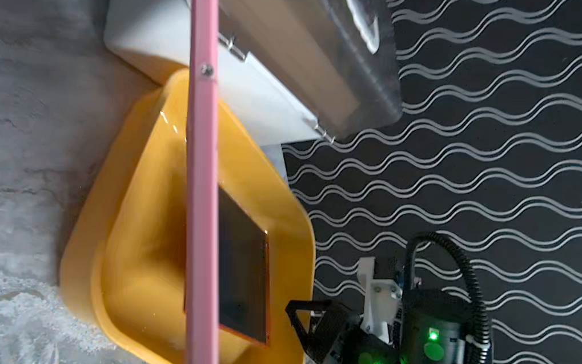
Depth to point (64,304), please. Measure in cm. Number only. 29.3
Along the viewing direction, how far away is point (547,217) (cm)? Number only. 63.8
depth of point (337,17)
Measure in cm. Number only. 32.9
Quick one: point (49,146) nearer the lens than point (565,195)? yes
